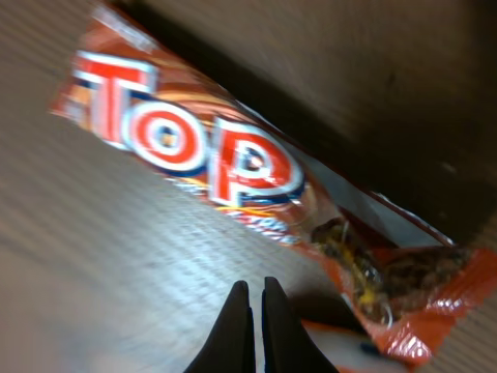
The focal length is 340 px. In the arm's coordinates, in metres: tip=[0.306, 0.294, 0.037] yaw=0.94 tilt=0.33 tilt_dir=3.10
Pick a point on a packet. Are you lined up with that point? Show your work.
Packet: pixel (138, 97)
Going straight down, the gripper lands at: (270, 250)
Gap right in the picture ≈ -0.044 m
Gap up in the picture ≈ 0.061 m
Picture right, in the arm's axes = (cos(yaw), sin(yaw)) = (cos(0.94), sin(0.94)) = (0.590, 0.808)
Picture up, in the arm's axes = (-sin(yaw), cos(yaw)) = (-0.808, 0.590)
Move = gap right × picture right + gap up × picture up = -0.044 × (0.590, 0.808) + 0.061 × (-0.808, 0.590) = (-0.075, 0.000) m
Target = tip + move = (0.306, 0.294) + (-0.075, 0.000) = (0.231, 0.294) m
Length of the move = √((-0.075)² + 0.000²) = 0.075 m
Lined up (within 0.02 m)? 0.075 ≥ 0.02, so no
